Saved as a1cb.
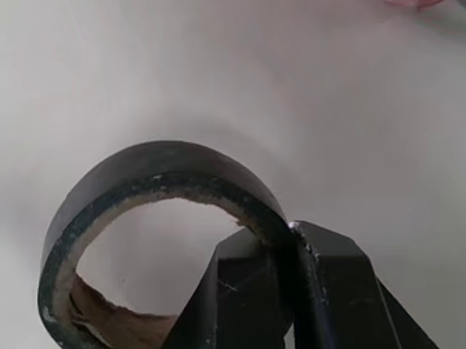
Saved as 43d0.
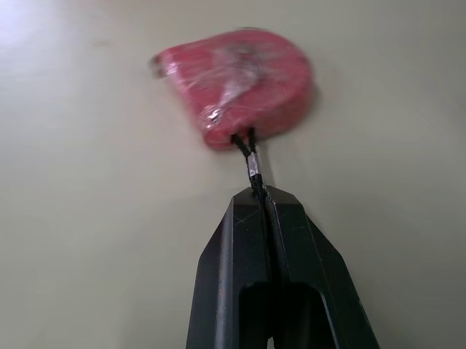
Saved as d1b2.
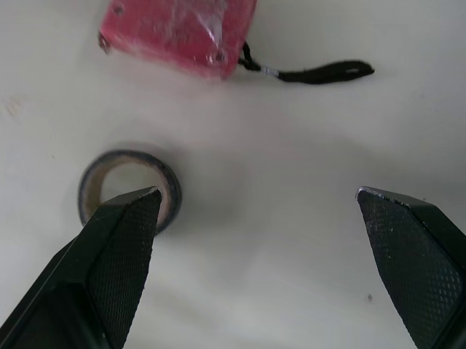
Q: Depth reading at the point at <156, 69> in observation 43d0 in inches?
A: 5.5 inches
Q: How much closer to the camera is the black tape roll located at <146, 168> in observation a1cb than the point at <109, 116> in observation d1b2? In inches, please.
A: 1.9 inches
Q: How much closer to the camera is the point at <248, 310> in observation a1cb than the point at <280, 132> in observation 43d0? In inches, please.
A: 1.9 inches
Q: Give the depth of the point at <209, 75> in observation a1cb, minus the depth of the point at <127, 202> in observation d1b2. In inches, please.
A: 1.2 inches
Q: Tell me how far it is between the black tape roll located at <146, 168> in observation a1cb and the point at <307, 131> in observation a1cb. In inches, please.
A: 1.6 inches
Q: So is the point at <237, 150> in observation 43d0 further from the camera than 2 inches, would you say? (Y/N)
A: Y
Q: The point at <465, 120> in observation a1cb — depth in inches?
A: 4.3 inches
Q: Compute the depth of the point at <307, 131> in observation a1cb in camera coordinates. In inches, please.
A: 4.3 inches
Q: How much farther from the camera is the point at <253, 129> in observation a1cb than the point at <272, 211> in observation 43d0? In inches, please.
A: 1.2 inches
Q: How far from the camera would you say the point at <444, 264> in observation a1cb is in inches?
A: 4.2 inches
